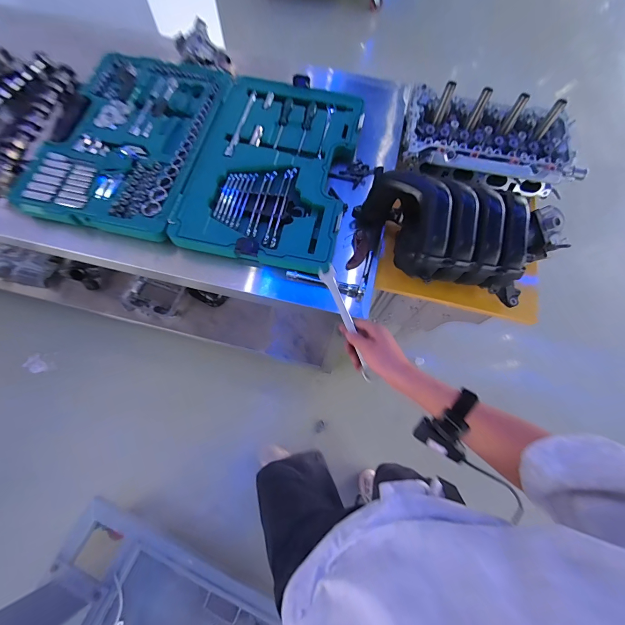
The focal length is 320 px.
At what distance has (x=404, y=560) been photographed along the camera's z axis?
30.6 centimetres

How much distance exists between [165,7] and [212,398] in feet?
6.512

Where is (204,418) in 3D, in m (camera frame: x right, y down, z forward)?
(-0.618, 0.607, 1.823)

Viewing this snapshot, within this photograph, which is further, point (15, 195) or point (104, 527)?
point (104, 527)

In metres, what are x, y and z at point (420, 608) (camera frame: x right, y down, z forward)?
(0.080, 0.220, 0.237)

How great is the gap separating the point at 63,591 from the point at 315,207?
139.8 centimetres

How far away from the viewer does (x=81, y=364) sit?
1.565 metres

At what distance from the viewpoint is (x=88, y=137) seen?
31.22 inches

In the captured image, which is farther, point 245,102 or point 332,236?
point 245,102

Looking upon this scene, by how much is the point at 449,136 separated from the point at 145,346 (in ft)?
5.522

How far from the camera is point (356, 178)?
0.833 metres

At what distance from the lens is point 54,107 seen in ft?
2.796

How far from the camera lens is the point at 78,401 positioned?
1.553 m

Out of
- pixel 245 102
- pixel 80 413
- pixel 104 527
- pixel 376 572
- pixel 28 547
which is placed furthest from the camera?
pixel 80 413

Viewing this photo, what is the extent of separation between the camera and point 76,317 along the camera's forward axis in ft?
5.017

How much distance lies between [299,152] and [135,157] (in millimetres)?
401

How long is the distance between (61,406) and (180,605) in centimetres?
103.4

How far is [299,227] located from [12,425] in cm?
156.8

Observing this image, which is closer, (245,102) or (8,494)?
(245,102)

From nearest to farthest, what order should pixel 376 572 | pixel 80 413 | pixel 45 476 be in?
pixel 376 572 < pixel 45 476 < pixel 80 413

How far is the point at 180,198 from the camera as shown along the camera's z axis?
74.1 cm

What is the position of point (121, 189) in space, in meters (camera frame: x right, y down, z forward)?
(-0.451, -0.292, 0.756)

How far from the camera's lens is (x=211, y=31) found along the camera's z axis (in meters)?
1.689
